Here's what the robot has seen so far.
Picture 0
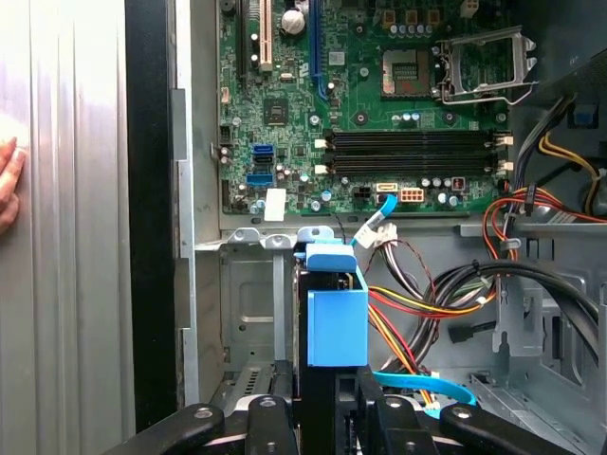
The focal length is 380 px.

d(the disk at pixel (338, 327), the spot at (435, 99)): 256 mm
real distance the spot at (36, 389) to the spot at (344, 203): 331 mm
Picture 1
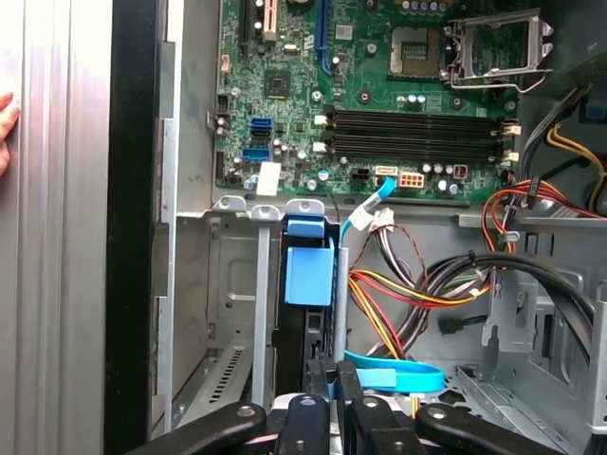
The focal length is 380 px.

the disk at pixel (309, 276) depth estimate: 171 mm
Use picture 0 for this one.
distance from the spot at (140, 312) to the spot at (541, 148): 303 mm
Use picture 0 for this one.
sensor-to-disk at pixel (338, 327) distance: 126 mm
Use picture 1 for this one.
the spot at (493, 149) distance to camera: 296 mm
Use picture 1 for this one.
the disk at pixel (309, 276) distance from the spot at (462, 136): 204 mm
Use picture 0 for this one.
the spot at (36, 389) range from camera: 344 mm
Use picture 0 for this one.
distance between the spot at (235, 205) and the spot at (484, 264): 200 mm
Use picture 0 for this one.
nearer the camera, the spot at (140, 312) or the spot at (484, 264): The spot at (140, 312)
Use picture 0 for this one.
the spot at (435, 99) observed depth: 313 mm
